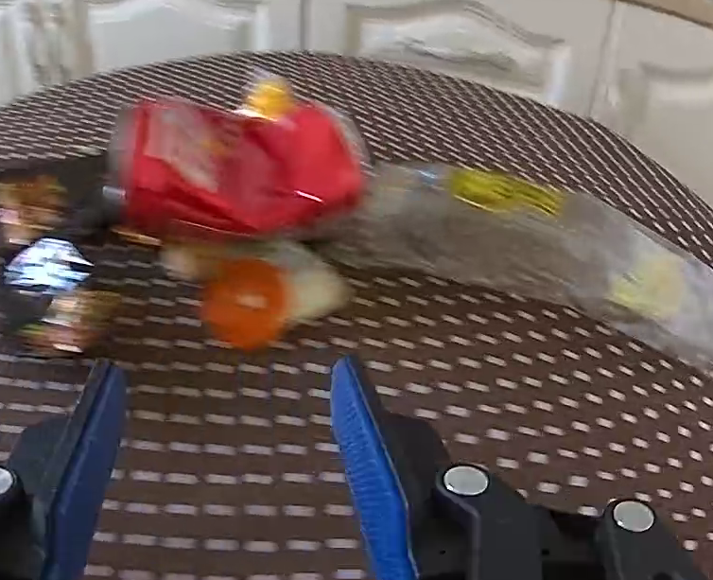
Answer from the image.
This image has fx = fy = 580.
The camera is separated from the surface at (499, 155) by 355 mm.
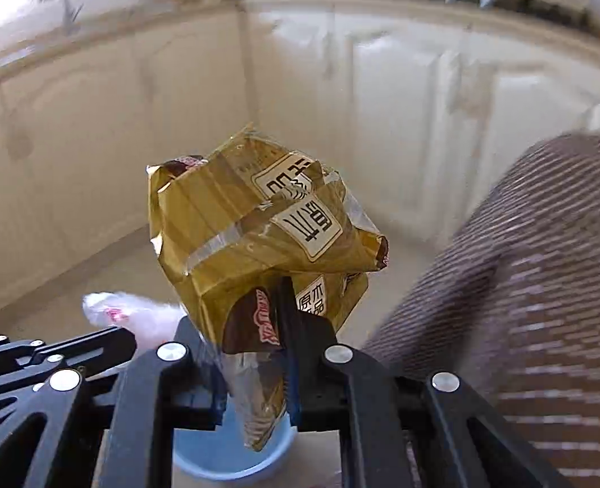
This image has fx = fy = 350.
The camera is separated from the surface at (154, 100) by 983 mm.
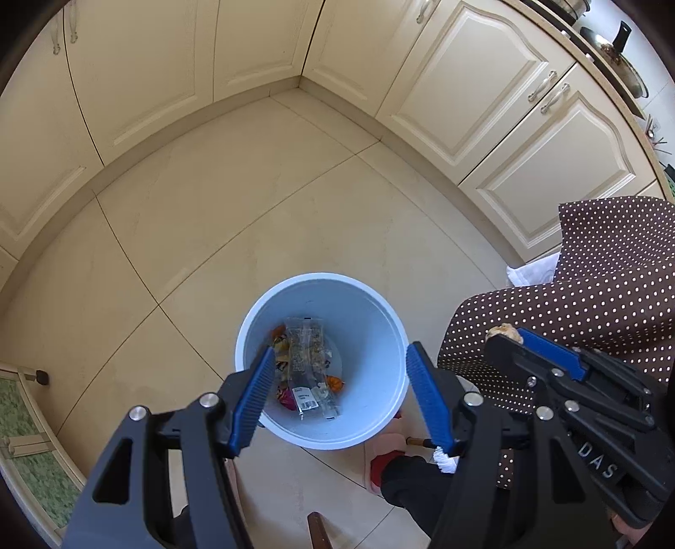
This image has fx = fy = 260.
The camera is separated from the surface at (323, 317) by 483 mm.
